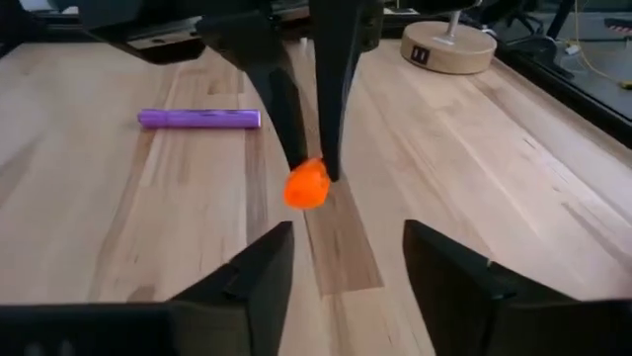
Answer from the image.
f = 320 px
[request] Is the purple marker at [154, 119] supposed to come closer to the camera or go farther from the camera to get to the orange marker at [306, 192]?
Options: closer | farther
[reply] closer
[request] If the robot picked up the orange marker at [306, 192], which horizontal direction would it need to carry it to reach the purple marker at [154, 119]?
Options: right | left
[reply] left
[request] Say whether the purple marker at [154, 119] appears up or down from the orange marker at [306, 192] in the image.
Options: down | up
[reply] up
